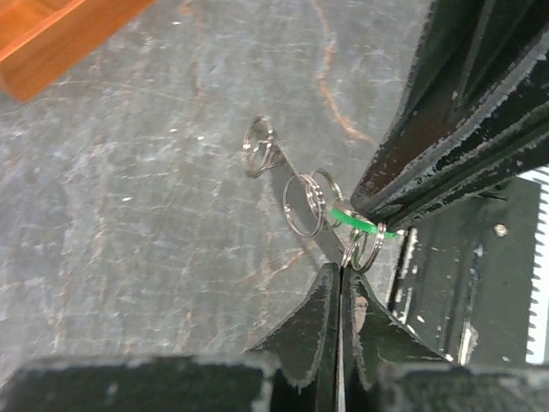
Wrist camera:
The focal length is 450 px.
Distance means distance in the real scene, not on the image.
- Distance (the spot at pixel column 514, row 80, the spot at pixel column 213, row 291): 30.2 cm
- proximity winner the spot at pixel column 240, row 139 vs the spot at pixel column 497, row 352: the spot at pixel column 497, row 352
- the spot at pixel column 249, row 77 camera range: 43.8 cm
- more distant: the spot at pixel column 514, row 80 or the spot at pixel column 213, row 291: the spot at pixel column 213, row 291
